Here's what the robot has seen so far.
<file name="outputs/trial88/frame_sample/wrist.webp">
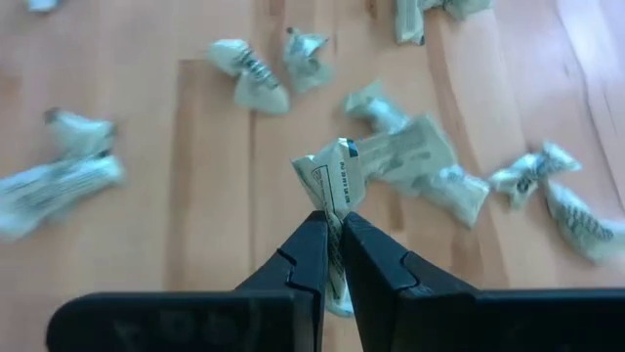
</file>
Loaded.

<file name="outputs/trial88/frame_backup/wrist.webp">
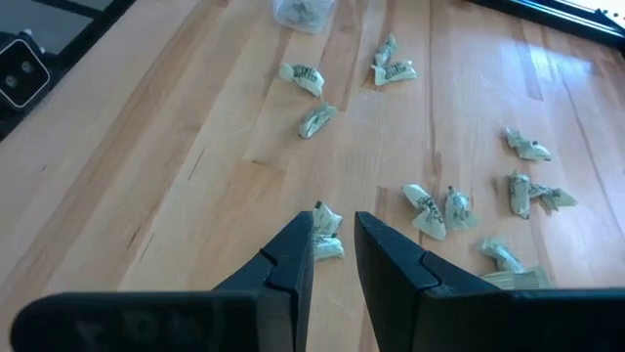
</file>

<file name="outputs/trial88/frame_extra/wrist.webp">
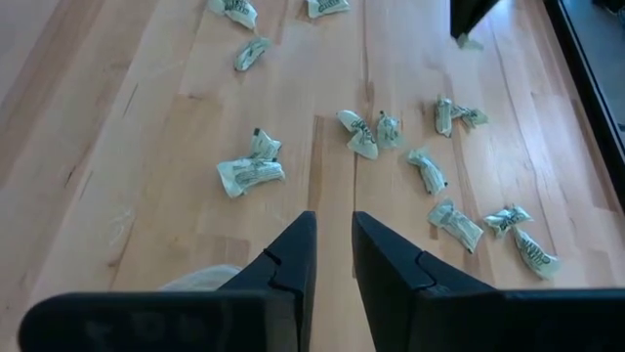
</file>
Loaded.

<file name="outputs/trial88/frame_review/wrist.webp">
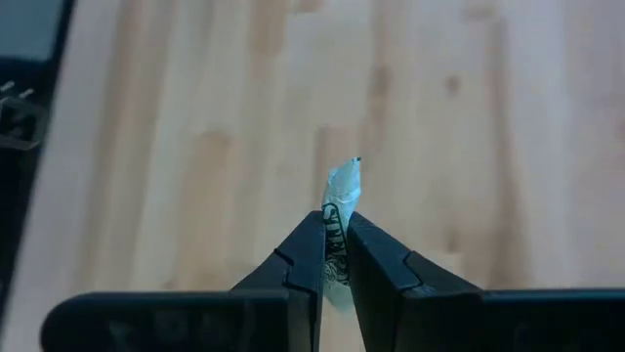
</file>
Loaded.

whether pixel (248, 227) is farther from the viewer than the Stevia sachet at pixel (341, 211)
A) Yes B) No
A
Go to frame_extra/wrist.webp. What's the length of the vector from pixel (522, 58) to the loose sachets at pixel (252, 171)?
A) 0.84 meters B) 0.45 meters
B
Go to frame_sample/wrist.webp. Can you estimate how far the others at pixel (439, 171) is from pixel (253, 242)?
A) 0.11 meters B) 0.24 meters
A
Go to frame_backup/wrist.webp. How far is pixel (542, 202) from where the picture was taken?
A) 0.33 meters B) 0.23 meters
A
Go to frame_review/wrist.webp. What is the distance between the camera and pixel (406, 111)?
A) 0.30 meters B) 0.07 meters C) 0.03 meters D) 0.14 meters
A
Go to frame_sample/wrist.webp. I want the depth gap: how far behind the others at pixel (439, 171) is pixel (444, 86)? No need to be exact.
0.03 meters
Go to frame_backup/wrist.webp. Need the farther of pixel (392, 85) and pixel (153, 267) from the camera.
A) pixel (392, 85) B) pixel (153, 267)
A
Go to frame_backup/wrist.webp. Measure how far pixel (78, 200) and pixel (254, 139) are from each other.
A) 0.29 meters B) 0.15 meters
B
